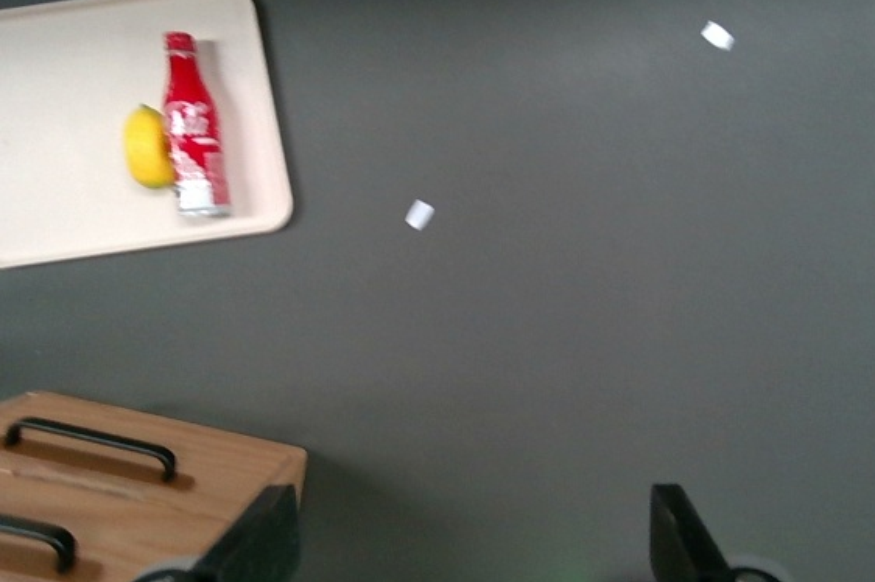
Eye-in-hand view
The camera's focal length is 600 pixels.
[request] Horizontally speaking, does the bottle need to move left or right to be in the middle of the image? Format: JSON
[reply] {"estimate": "right"}
[request] What 3D move in camera directions (left/right, up/down, forward/back) takes the bottle seen at (189, 106) to the position of the tray seen at (84, 59)? Use inches. Use signs: + is right and up and forward. Format: JSON
[reply] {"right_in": -5.0, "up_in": 2.3, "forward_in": 1.1}
[request] Does the bottle exceed the width that fits between gripper fingers opened to 3.9 inches? Format: JSON
[reply] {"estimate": false}
